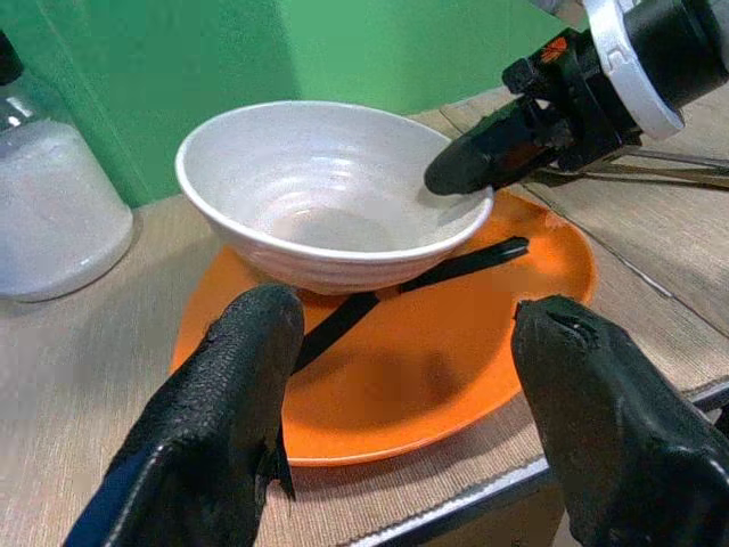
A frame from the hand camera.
> Which has the larger depth value, the black strip at (467, 263) or pixel (84, 114)?
[A] pixel (84, 114)
[B] the black strip at (467, 263)
A
> What is the depth value of pixel (140, 56)?
[A] 72.2 centimetres
[B] 35.2 centimetres
B
> Tell me how far into the scene pixel (431, 324) sits, measured from the camera.
[A] 24.9 centimetres
[B] 64.0 centimetres
[C] 39.9 centimetres
A
> Who's closer to the camera, pixel (317, 32) or pixel (281, 182)?
[A] pixel (317, 32)
[B] pixel (281, 182)
B
> What's the camera's distance to pixel (505, 235)?
[A] 135.3 centimetres
[B] 62.2 centimetres
[C] 28.6 centimetres
[D] 294.5 centimetres
C
> How far away from the viewer does pixel (523, 446) sit?
[A] 13.8 centimetres
[B] 19.7 centimetres
[C] 28.1 centimetres
B
